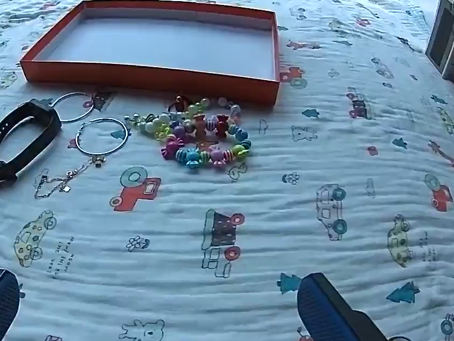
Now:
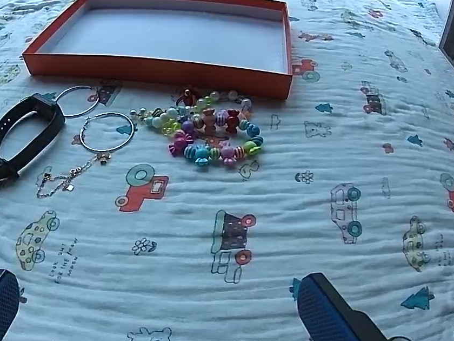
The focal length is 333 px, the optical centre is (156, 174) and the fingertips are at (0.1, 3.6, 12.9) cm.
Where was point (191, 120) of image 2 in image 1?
[182, 125]
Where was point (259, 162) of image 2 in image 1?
[247, 164]
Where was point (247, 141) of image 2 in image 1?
[236, 145]
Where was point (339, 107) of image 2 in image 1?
[326, 112]
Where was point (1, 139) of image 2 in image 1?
[0, 143]
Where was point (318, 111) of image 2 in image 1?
[304, 116]
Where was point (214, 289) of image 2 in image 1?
[205, 284]
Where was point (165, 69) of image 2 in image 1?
[157, 76]
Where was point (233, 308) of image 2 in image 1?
[223, 301]
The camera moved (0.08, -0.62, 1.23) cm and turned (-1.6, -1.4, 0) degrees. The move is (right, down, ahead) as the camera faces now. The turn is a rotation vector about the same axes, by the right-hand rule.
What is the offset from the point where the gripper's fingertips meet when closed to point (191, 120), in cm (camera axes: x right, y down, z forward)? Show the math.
Match in image 1: (182, 125)
Lens distortion: small
Without the rotation = (182, 125) rotated by (1.6, 1.4, 0) degrees = (190, 115)
Shift in y = 115 − 120 = -5 px, too small to triangulate
Estimated depth ≈ 28.2 cm
Right of the camera = (x − centre x) × depth ÷ focal length = (191 − 156) × 28.2 ÷ 333 = 3.0 cm
Down from the camera = (y − centre y) × depth ÷ focal length = (120 − 174) × 28.2 ÷ 333 = -4.6 cm
From the fingertips = (right, down, depth) − fingertips = (3.0, -4.6, 28.2) − (0.1, 3.6, 12.9) = (2.9, -8.2, 15.3) cm
Would the fingertips close on that exact spot? no
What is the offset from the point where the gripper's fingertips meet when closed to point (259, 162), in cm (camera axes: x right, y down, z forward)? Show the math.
Match in image 1: (247, 164)
Lens distortion: small
Without the rotation = (247, 164) rotated by (1.6, 1.4, 0) degrees = (256, 155)
Shift in y = 155 − 162 = -7 px, too small to triangulate
Estimated depth ≈ 26.1 cm
Right of the camera ≈ 8.3 cm
Down from the camera ≈ -1.0 cm
From the fingertips = (right, down, depth) − fingertips = (8.3, -1.0, 26.1) − (0.1, 3.6, 12.9) = (8.2, -4.6, 13.2) cm
Would the fingertips close on that exact spot? no
